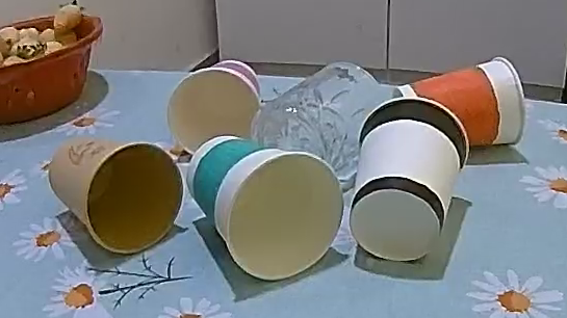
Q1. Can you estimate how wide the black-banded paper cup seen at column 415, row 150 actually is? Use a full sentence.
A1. Side to side, the width of the black-banded paper cup seen at column 415, row 150 is about 2.3 inches.

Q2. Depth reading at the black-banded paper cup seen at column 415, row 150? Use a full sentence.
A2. The estimated depth of the black-banded paper cup seen at column 415, row 150 from the camera is 14.7 inches.

